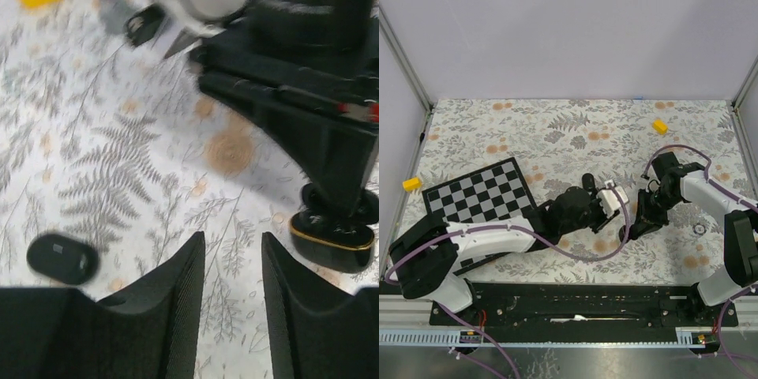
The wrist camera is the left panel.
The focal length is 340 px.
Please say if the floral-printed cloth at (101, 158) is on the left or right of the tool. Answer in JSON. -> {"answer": "left"}
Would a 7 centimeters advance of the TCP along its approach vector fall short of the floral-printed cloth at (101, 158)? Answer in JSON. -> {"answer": true}
